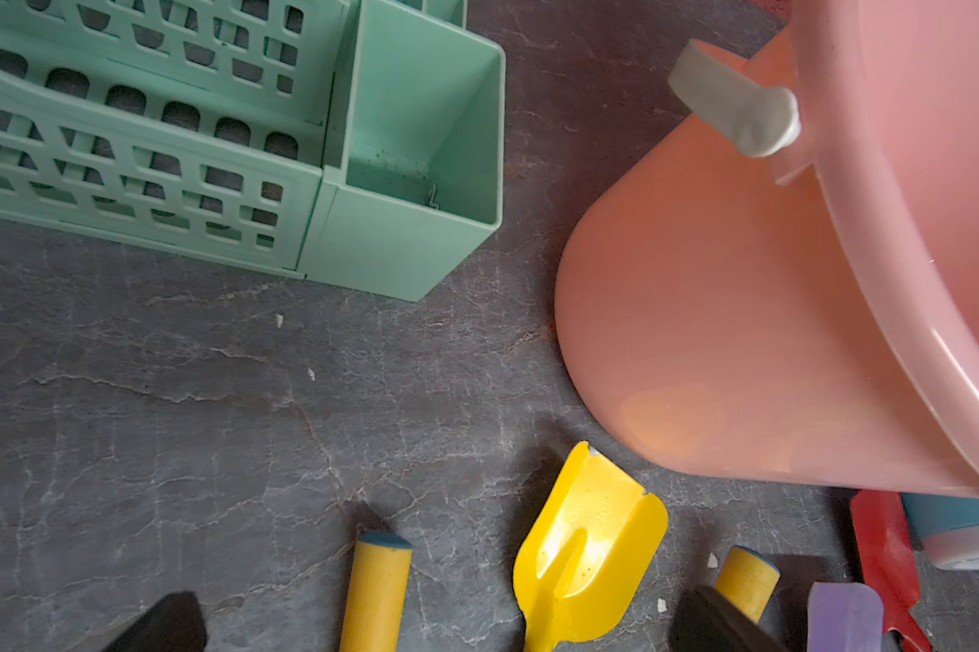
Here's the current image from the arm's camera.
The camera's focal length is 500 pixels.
How far must I push the gripper forward so the fingertips line up with the bucket at (881, 323)?
Answer: 4.9 cm
How far is it from the fingertips to the green trowel?
Answer: 25.8 cm
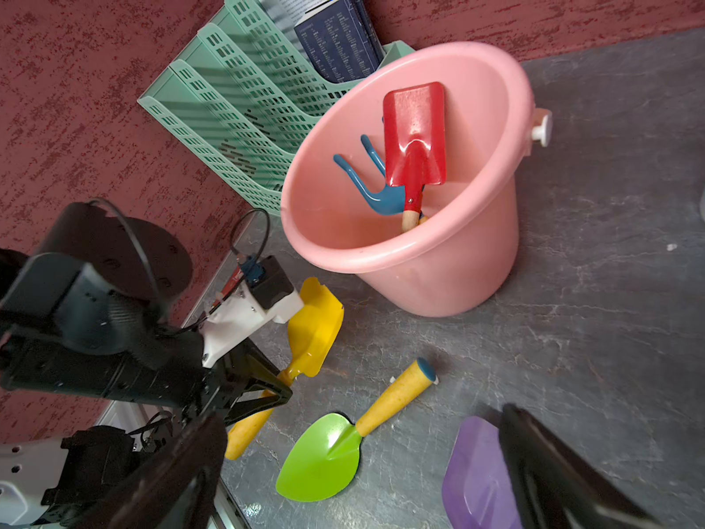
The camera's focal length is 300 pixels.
How far must I push the gripper forward so the fingertips line up with the pink bucket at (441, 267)?
Answer: 13.8 cm
How far is it from the fingertips to the red shovel at (415, 113)?
Answer: 28.3 cm
